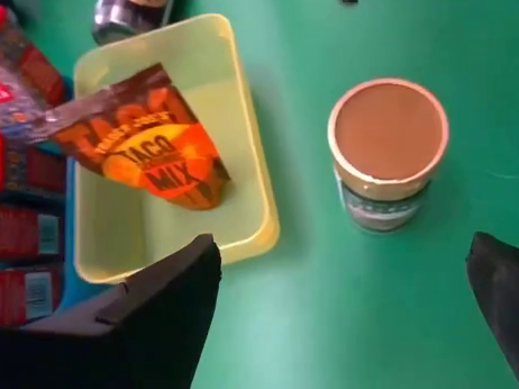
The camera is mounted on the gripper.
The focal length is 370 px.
What's the planar correction from the current tool axis to the brown taco-mix packet?
Left: 117 millimeters; up: 15 millimeters

Along the gripper's pointing direction, would the brown taco-mix packet lie beyond a 54 millimeters advance? (Y/N)
Y

